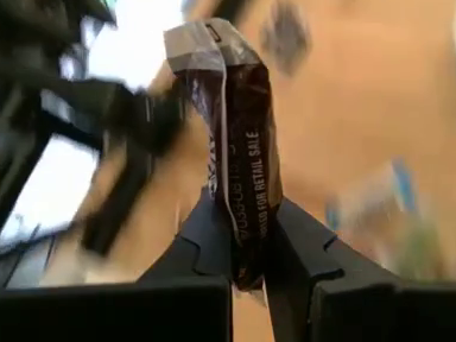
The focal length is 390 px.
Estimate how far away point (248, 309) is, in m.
0.435
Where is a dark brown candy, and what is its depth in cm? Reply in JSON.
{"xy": [219, 68], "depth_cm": 7.8}
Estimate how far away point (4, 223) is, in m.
1.024
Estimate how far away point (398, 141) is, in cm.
39.6
